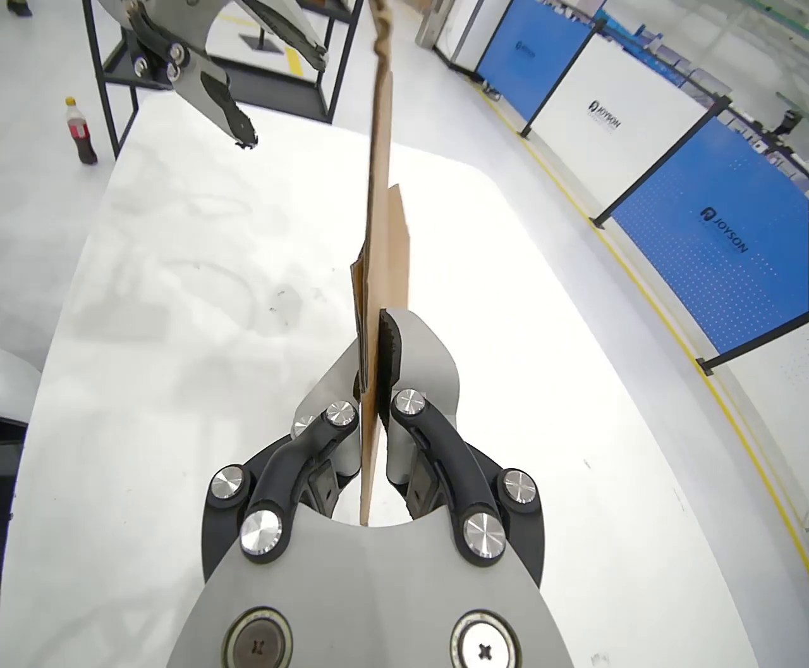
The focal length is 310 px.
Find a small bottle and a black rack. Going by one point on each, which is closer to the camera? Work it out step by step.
Small bottle: pixel (77, 124), depth ≈ 101.6 cm
Black rack: pixel (260, 86), depth ≈ 121.5 cm
Comparison: 101.6 < 121.5
Answer: small bottle
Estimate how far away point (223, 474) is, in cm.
7.6
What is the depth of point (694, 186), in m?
1.95
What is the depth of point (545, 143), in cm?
301.7
